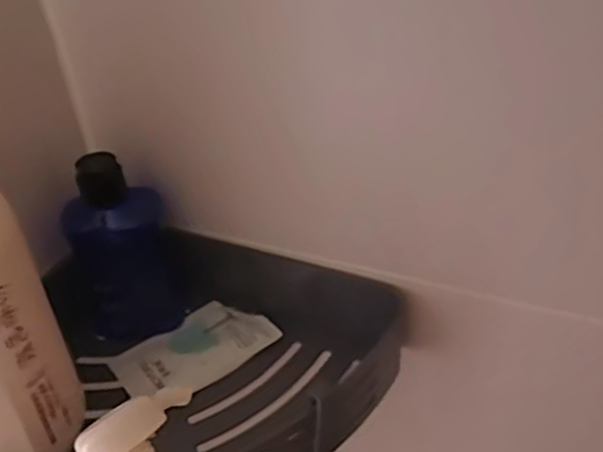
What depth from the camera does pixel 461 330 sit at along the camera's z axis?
0.42 meters

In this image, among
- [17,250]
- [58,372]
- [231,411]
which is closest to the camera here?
[17,250]

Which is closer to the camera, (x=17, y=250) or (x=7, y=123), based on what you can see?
(x=17, y=250)

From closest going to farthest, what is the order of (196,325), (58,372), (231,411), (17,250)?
1. (17,250)
2. (58,372)
3. (231,411)
4. (196,325)

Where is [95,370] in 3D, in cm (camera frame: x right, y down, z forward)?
(-13.3, 9.3, 44.5)

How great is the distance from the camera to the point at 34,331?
0.33 metres

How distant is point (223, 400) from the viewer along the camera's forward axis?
43.2 centimetres

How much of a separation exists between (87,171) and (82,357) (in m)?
0.13

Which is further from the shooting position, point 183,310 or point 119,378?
point 183,310

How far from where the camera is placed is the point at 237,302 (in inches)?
18.97

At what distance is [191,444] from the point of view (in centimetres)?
40.5

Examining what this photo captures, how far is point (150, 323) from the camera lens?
0.47m

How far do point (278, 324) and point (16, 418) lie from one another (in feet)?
0.59

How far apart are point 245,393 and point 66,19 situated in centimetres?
25.3

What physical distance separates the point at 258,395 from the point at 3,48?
28.0cm

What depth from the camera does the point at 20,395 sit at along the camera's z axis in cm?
33.0

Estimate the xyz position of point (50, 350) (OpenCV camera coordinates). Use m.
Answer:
(-0.126, 0.063, 0.347)

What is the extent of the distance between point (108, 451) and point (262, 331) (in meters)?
0.24

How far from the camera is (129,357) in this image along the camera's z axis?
1.479 feet

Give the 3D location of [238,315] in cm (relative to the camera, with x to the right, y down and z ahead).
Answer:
(-4.4, 6.1, 47.4)

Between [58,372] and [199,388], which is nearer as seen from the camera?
[58,372]

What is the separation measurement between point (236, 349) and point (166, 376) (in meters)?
0.05

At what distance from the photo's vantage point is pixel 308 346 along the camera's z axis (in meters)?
0.46
